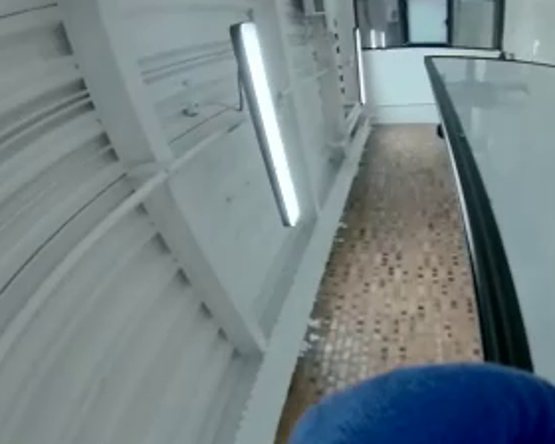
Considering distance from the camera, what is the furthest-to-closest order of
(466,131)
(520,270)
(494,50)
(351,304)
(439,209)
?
(494,50), (439,209), (351,304), (466,131), (520,270)

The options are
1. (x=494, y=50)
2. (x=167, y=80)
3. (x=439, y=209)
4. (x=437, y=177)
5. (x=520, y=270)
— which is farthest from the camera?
(x=494, y=50)

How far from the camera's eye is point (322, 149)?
3.682m

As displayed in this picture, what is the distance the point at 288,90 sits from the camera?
8.243 ft

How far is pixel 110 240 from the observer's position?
47.07 inches

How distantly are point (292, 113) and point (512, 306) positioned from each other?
266.7 cm

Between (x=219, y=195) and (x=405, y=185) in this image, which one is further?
(x=405, y=185)

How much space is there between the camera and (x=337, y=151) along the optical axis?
4.016 meters

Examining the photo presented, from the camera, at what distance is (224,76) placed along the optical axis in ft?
6.460

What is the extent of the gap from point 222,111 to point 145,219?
897 millimetres

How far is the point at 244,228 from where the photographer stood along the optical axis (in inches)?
80.34

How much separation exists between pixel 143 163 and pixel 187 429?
4.137 feet

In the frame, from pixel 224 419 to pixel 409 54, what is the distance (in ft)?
18.146

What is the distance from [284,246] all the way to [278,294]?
462 millimetres

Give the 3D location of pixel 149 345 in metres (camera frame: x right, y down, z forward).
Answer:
(-0.598, 0.519, 1.274)

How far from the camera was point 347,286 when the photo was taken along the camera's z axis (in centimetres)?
208.0

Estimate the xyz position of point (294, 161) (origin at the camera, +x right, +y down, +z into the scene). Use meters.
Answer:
(0.143, -0.550, 2.812)

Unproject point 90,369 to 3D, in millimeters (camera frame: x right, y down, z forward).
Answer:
(-733, 496, 1000)

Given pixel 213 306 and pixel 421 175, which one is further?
pixel 421 175

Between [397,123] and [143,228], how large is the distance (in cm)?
501.5

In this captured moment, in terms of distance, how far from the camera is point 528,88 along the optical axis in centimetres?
41.9

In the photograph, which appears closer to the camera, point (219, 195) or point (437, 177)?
point (219, 195)

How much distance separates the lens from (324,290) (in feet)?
6.939
